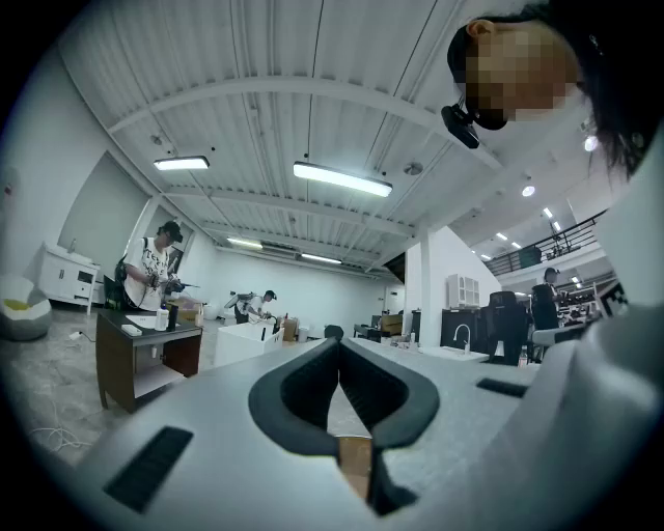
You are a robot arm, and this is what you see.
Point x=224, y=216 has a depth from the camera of 10 feet.
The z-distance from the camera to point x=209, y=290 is 14 feet.
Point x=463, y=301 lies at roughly 9 feet from the camera.
